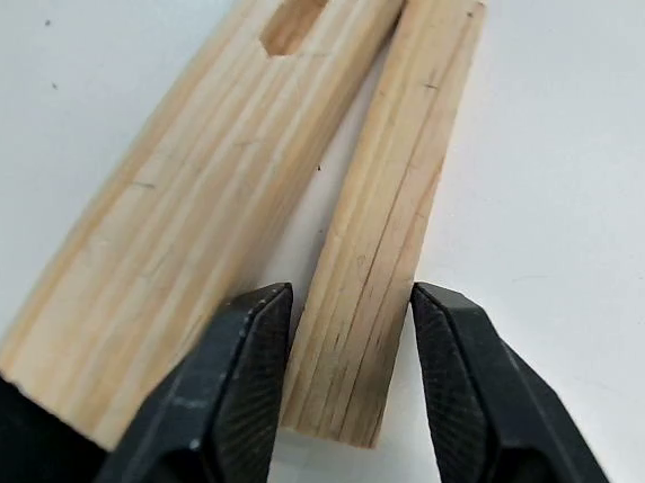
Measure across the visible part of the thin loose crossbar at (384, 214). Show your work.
Physical size ~ 2.7 cm
Endpoints: (337, 203), (426, 225)
Size in the image = sqrt((426 - 337)**2 + (225 - 203)**2) = 92 px
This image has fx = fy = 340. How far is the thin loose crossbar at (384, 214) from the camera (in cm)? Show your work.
Distance from the camera = focal length * physical size / size in the image = 340 * 2.7 / 92 = 10.0 cm
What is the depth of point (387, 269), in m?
0.098
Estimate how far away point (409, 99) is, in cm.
10.8
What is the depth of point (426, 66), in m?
0.110
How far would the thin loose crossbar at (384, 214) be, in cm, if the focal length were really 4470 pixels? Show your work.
Distance from the camera = focal length * physical size / size in the image = 4470 * 2.7 / 92 = 131.2 cm
